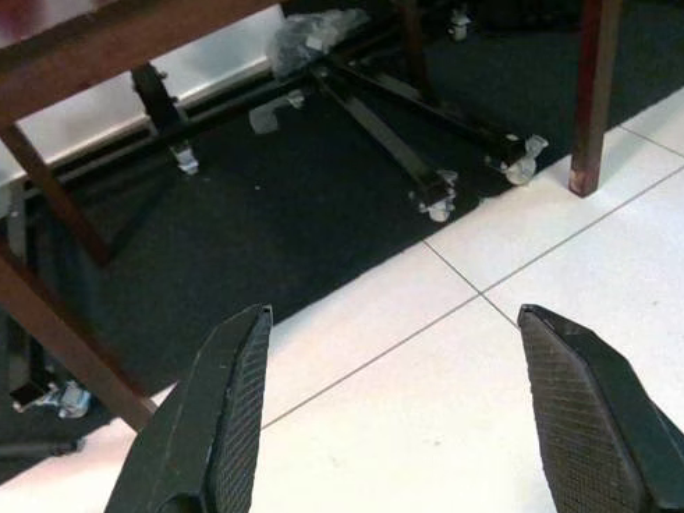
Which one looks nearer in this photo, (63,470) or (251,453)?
(251,453)

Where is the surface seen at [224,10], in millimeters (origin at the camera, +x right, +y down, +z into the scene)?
(-121, -255, 578)

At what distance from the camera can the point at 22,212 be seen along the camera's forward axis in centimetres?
131.1

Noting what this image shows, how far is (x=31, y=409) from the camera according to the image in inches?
41.71

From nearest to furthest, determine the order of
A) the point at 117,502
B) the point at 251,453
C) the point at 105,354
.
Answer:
the point at 117,502 → the point at 251,453 → the point at 105,354

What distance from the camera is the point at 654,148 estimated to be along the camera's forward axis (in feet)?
3.87

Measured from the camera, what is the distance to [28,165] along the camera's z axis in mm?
1120

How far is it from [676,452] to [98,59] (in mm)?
595

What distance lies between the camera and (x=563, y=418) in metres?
0.09

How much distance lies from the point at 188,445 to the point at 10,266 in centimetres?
66.6

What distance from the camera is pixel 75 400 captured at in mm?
978

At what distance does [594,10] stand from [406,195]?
50.6 cm

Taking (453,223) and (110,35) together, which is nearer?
(110,35)

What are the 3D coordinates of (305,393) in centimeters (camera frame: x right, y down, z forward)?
(-6.1, 23.0, 95.6)

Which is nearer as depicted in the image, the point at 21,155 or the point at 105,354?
the point at 105,354

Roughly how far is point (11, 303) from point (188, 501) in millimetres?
701

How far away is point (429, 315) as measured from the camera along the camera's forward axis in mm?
1011

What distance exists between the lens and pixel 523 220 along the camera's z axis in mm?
1121

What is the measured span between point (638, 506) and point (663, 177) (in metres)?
1.22

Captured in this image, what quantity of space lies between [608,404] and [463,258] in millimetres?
1026

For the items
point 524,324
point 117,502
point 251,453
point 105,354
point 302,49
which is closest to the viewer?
point 117,502

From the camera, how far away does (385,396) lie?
916 mm

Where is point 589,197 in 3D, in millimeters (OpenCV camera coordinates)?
(491, -118, 1125)
